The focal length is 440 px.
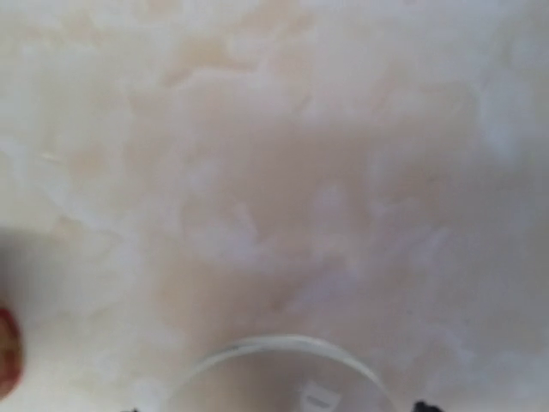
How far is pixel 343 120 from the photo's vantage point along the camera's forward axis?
128 mm

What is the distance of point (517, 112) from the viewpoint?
129mm

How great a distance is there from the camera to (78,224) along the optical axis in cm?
12.5

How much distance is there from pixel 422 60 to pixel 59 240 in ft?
0.410

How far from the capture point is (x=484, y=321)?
12.6 centimetres

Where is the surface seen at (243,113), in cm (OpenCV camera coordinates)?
(-0.8, -2.7, 12.7)

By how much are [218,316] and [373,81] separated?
84mm

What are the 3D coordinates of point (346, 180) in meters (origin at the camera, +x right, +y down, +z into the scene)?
(0.022, -0.008, 0.127)

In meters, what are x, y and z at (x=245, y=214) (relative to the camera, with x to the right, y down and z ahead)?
(-0.007, 0.002, 0.126)

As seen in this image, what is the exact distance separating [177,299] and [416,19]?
0.374ft

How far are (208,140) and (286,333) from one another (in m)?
0.061

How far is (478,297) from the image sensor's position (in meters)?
0.127

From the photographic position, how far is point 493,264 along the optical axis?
0.417 ft

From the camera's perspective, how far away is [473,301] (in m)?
0.127

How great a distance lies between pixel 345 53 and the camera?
0.129 meters

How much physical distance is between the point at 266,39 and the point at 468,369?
0.394 ft

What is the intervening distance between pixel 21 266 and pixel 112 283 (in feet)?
0.100

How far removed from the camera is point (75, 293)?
0.408 feet
